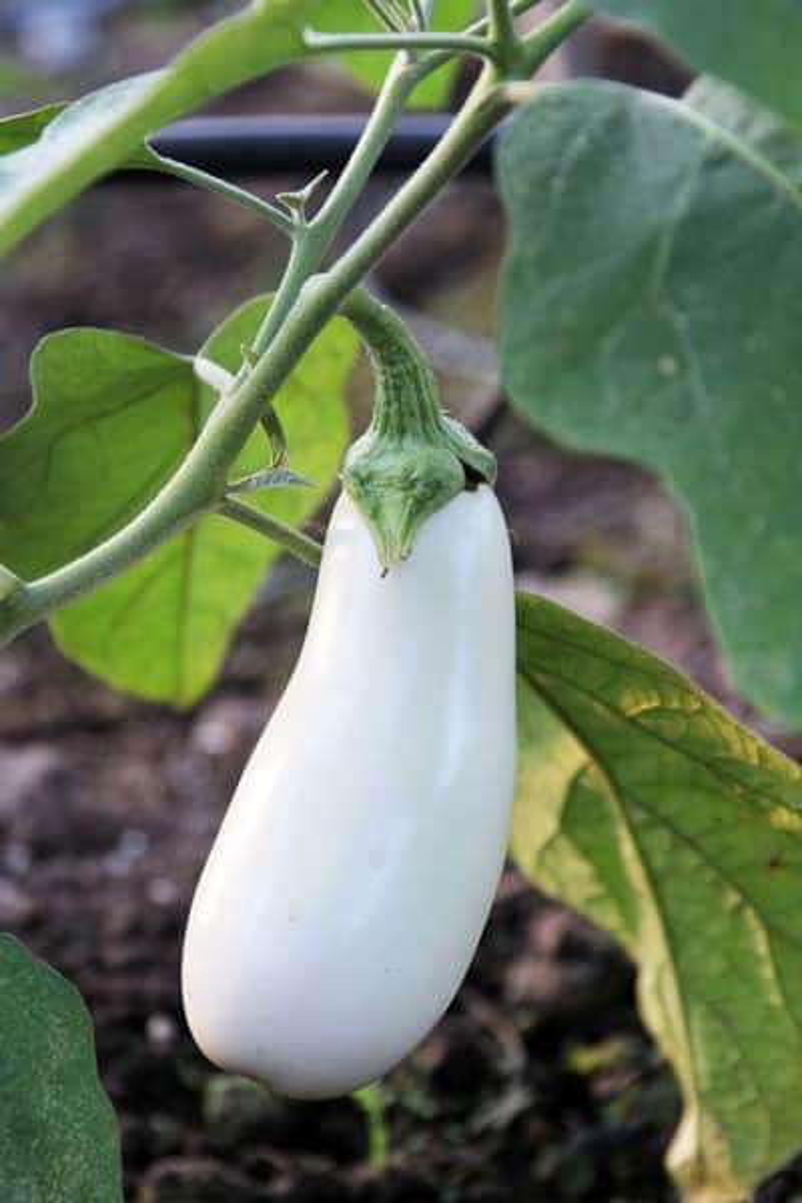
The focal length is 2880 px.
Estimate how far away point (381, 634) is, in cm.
61.6
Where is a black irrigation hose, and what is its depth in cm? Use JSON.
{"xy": [297, 145], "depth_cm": 91.9}
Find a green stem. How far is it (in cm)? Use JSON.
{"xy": [337, 199], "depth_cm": 61.2}
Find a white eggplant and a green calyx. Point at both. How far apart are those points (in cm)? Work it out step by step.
White eggplant: pixel (363, 817), depth ≈ 60.4 cm
Green calyx: pixel (406, 440), depth ≈ 62.8 cm
Offset in the image plane ≈ 8.1 cm
Depth offset = 62.8 - 60.4 = 2.4 cm
Distance = √(offset in the image plane² + depth offset²) = √(8.1² + 2.4²) = 8.4 cm
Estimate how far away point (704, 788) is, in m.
0.718
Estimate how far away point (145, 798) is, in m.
1.185
